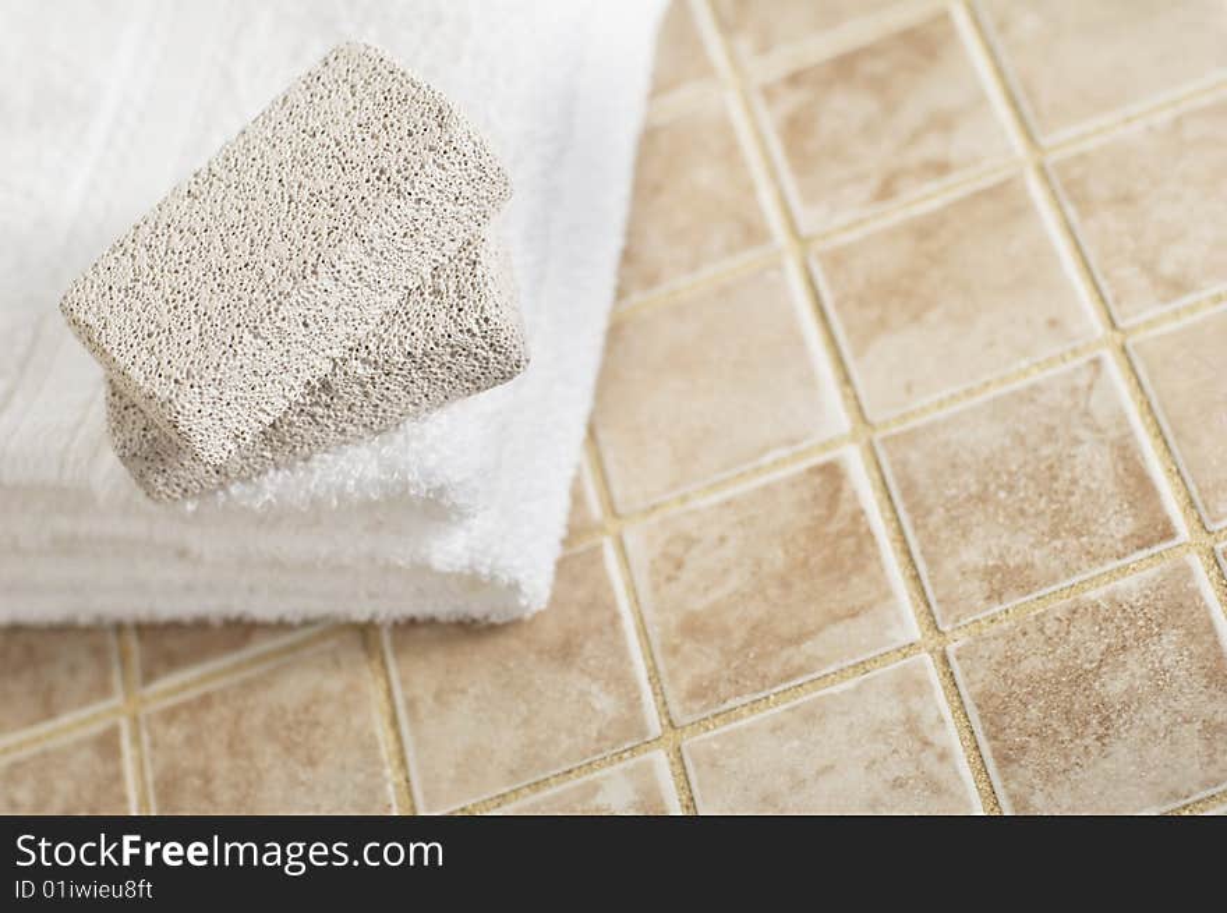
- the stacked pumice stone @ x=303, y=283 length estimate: 8.9 cm.
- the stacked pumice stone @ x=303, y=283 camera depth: 33.8 cm.
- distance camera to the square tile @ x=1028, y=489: 40.3 cm.
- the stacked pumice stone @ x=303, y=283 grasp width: 6.1 cm.
